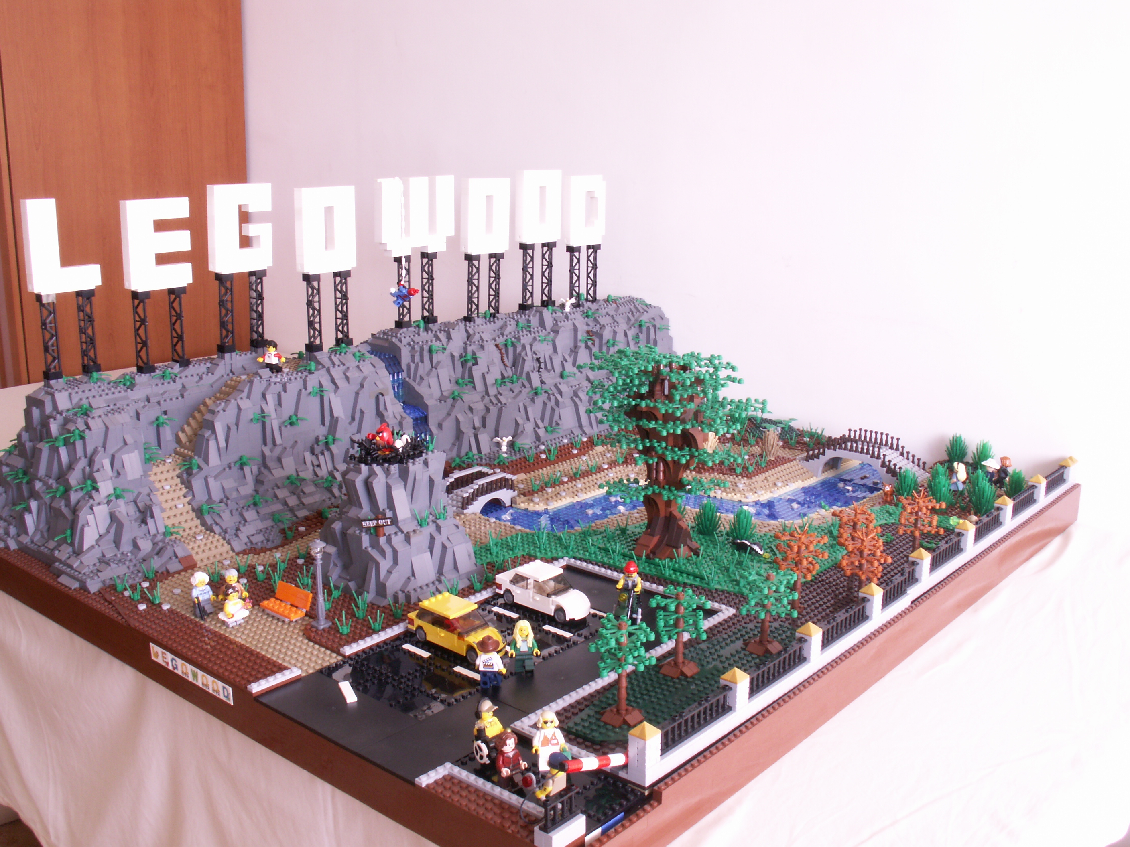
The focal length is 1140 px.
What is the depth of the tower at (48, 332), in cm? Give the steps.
Edges: (45, 294), (53, 380)
Actual size ≈ 9.7 cm
Size in the image = sqrt((53 - 45)^2 + (380 - 294)^2) = 86 px
Distance = focal length * actual size / size in the image = 1140 * 9.7 / 86 = 128.6 cm
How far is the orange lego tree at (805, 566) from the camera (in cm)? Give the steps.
Edges: (801, 527), (801, 612)
Actual size ≈ 8.0 cm
Size in the image = 612 - 527 = 85 px
Distance = focal length * actual size / size in the image = 1140 * 8.0 / 85 = 107.3 cm
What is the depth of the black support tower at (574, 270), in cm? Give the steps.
Edges: (575, 246), (575, 303)
Actual size ≈ 8.6 cm
Size in the image = 303 - 246 = 57 px
Distance = focal length * actual size / size in the image = 1140 * 8.6 / 57 = 172.0 cm
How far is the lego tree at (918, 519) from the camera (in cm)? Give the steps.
Edges: (919, 489), (919, 548)
Actual size ≈ 6.1 cm
Size in the image = 548 - 489 = 59 px
Distance = focal length * actual size / size in the image = 1140 * 6.1 / 59 = 117.9 cm
